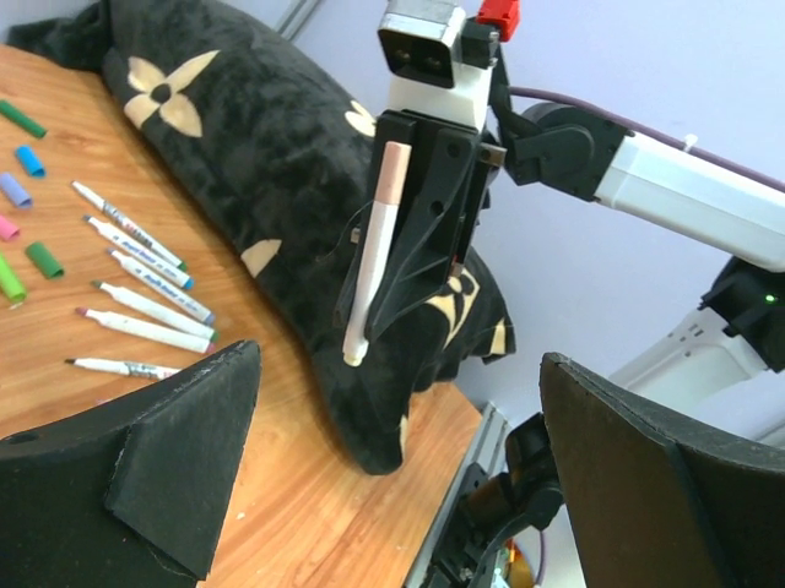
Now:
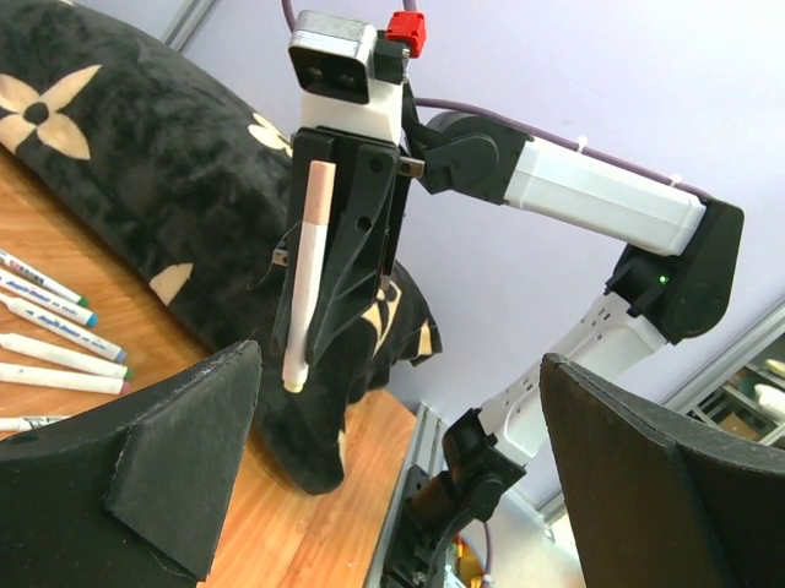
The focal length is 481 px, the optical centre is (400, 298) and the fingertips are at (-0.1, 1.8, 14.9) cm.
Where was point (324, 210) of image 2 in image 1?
[395, 190]
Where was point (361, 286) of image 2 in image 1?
[430, 270]
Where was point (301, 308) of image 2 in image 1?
[365, 285]
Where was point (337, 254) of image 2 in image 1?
[407, 235]
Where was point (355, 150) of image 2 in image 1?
[434, 133]
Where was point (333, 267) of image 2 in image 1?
[401, 248]
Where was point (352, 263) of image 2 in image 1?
[421, 246]
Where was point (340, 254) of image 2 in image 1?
[409, 235]
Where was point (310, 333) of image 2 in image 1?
[372, 310]
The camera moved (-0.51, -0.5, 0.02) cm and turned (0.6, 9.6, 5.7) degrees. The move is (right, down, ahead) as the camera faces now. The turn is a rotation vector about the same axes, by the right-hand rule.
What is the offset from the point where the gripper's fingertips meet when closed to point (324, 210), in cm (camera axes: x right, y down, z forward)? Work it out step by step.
Match in image 1: (395, 190)
Lens distortion: too large to triangulate
Depth by eye ~ 23.5 cm
Right of the camera = (x - centre x) * depth / focal length = (324 - 400) * 23.5 / 481 = -3.7 cm
Down from the camera = (y - centre y) * depth / focal length = (210 - 298) * 23.5 / 481 = -4.3 cm
Offset = (right, down, depth) - fingertips = (-3.7, -4.3, 23.5) - (-0.1, 1.8, 14.9) = (-3.6, -6.1, 8.6) cm
Between the fingers? no
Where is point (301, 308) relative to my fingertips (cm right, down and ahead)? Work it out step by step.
Match in image 1: (365, 285)
Lens distortion: too large to triangulate
Depth by eye ~ 24.6 cm
Right of the camera = (x - centre x) * depth / focal length = (301 - 400) * 24.6 / 481 = -5.1 cm
Down from the camera = (y - centre y) * depth / focal length = (308 - 298) * 24.6 / 481 = 0.5 cm
Offset = (right, down, depth) - fingertips = (-5.1, 0.5, 24.6) - (-0.1, 1.8, 14.9) = (-5.0, -1.3, 9.7) cm
Between the fingers? no
